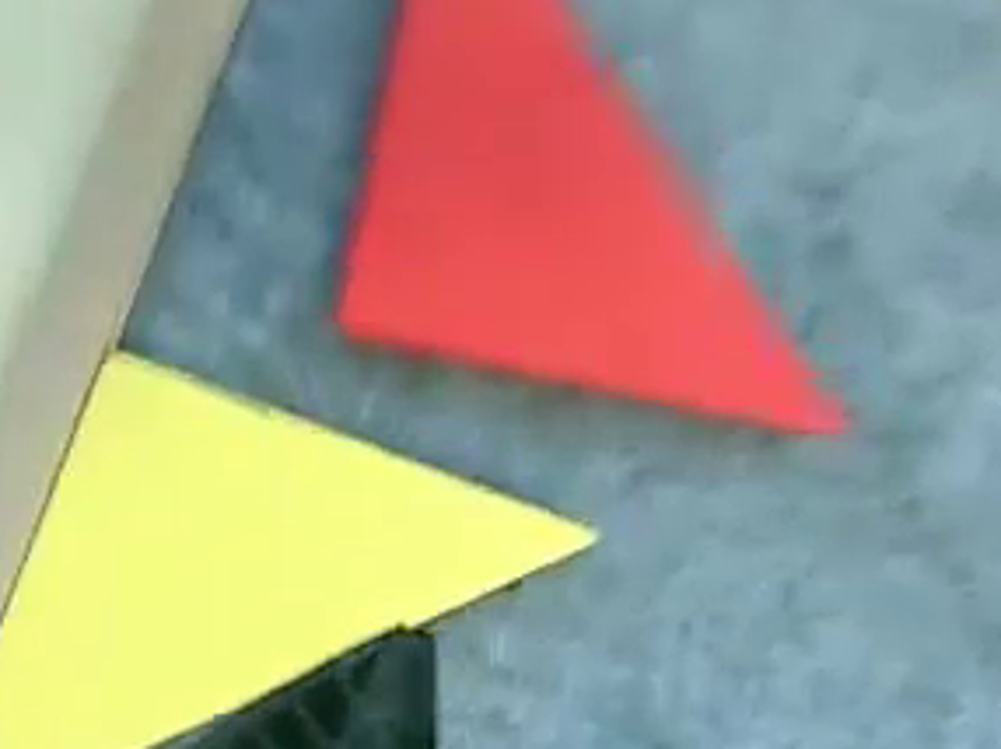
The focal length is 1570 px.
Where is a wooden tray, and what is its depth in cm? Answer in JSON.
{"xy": [127, 239], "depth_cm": 20.4}
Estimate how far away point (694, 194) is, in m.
0.219
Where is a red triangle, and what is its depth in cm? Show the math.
Position in the image: (544, 222)
Endpoints: (345, 327), (647, 124)
Apparent size = √((647 − 345)² + (327 − 124)²) = 364 px
True size ≈ 5.0 cm
Distance from the camera = focal length × true size ÷ apparent size = 1570 × 5.0 ÷ 364 = 21.6 cm
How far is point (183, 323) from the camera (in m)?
0.212
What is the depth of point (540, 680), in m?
0.214
